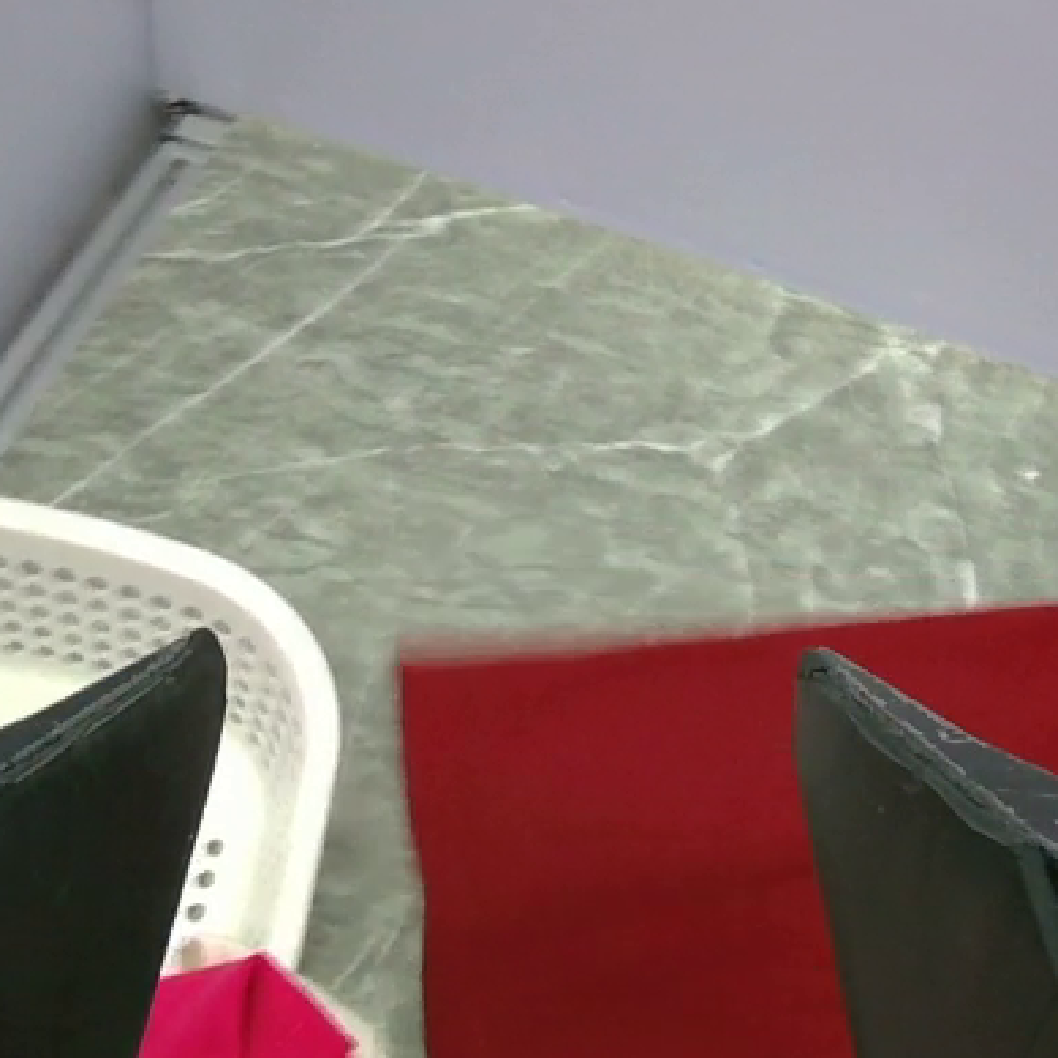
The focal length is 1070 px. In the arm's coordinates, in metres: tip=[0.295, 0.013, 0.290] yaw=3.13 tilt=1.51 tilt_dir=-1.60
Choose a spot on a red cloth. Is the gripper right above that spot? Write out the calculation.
Red cloth: pixel (640, 1026)
Where the gripper would land: (348, 1049)
Offset right in the image ≈ 0.106 m
Offset up in the image ≈ 0.013 m
Image right, in the arm's axes = (cos(yaw), sin(yaw)) = (cos(3.13), sin(3.13)) = (-1.000, 0.012)
Image up, in the arm's axes = (-sin(yaw), cos(yaw)) = (-0.012, -1.000)
Move = offset right × image right + offset up × image up = 0.106 × (-1.000, 0.012) + 0.013 × (-0.012, -1.000) = (-0.106, -0.012) m
Target = tip + move = (0.295, 0.013) + (-0.106, -0.012) = (0.189, 0.001) m
Distance to move = √((-0.106)² + (-0.012)²) = 0.107 m
Lined up (within 0.02 m)? 0.107 ≥ 0.02, so no
